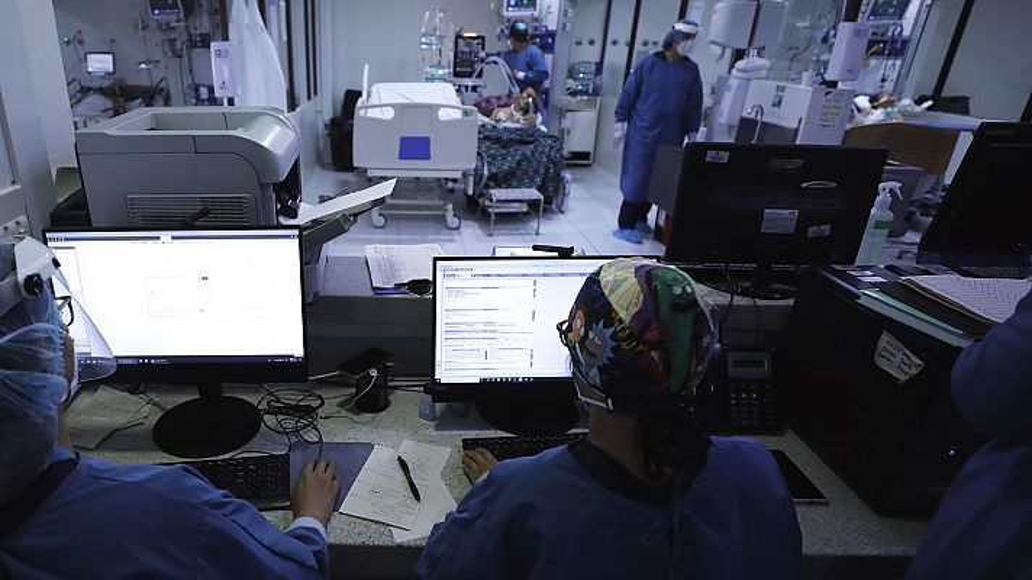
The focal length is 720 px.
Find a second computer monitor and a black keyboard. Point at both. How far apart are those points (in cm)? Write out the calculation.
Second computer monitor: pixel (773, 205), depth ≈ 157.3 cm
Black keyboard: pixel (521, 444), depth ≈ 135.4 cm
Offset across the image ≈ 72.9 cm
Depth offset = 157.3 − 135.4 = 21.9 cm
Distance = √(offset across the image² + depth offset²) = √(72.9² + 21.9²) = 76.1 cm
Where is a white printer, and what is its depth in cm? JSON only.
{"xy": [203, 174], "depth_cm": 133.6}
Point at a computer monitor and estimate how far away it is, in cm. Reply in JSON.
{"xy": [193, 318], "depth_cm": 125.8}
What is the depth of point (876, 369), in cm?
128.4
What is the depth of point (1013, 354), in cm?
96.6
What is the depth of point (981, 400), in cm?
99.9
